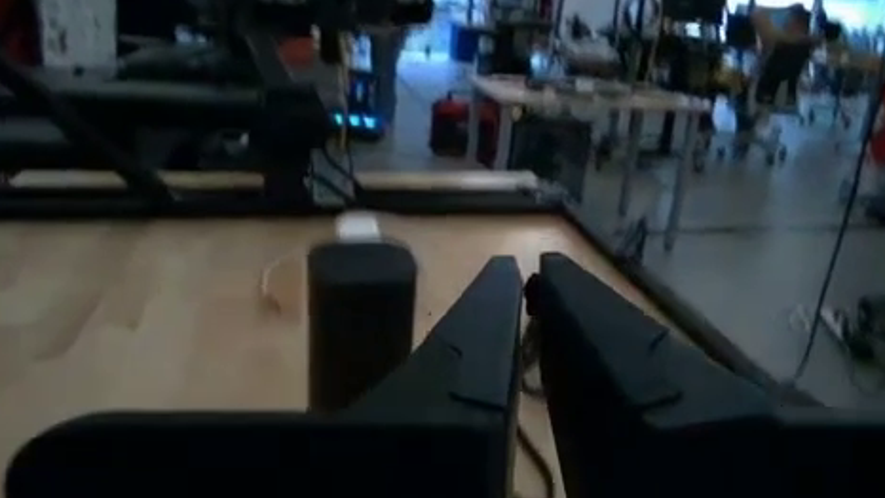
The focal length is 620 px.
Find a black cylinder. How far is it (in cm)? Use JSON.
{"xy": [361, 272], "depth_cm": 31.2}
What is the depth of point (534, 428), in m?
0.43
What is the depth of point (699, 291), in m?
2.72
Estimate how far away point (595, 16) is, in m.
5.34
